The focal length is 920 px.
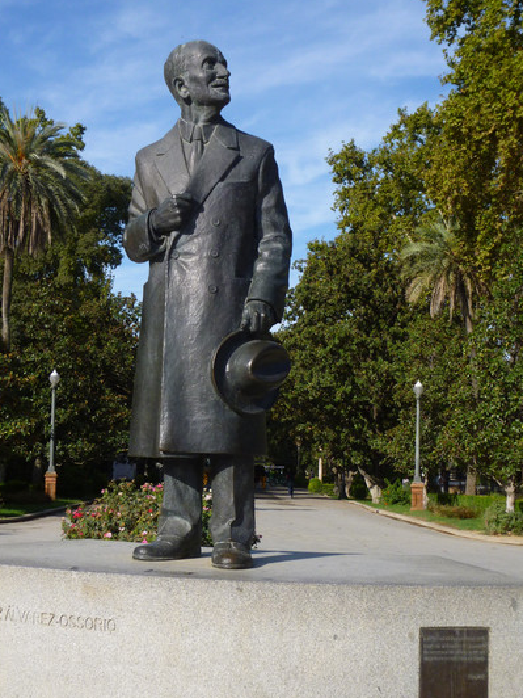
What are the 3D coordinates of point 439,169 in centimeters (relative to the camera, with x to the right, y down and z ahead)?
(524, -527, 2730)

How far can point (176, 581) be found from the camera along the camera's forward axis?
451cm

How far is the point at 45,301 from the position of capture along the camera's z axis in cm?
3765

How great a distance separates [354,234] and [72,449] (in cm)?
1784

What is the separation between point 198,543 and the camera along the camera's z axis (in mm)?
5585

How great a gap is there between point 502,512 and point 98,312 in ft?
68.6

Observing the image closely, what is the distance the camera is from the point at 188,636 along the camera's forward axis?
14.6 ft

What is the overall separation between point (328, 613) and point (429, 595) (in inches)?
19.5

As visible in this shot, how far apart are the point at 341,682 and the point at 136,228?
278 centimetres

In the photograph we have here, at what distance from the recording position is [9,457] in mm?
28990

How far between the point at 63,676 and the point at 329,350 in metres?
36.4

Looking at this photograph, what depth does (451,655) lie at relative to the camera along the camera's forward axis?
444 centimetres

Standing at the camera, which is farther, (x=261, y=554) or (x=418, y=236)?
(x=418, y=236)

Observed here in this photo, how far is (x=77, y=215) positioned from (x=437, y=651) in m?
34.1

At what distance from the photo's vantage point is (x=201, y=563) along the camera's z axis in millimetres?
5332

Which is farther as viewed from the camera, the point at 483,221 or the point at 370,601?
the point at 483,221

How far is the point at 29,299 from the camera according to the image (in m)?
40.5

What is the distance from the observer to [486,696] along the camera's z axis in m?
4.44

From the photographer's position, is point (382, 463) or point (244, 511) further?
point (382, 463)

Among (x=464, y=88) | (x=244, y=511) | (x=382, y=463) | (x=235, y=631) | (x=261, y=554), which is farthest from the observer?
(x=382, y=463)

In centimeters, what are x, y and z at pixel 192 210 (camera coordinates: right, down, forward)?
(-40, -80, 532)

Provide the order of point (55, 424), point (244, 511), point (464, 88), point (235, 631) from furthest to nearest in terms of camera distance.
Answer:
point (55, 424), point (464, 88), point (244, 511), point (235, 631)

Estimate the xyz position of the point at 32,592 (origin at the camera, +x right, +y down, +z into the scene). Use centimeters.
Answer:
(-121, 128, 478)
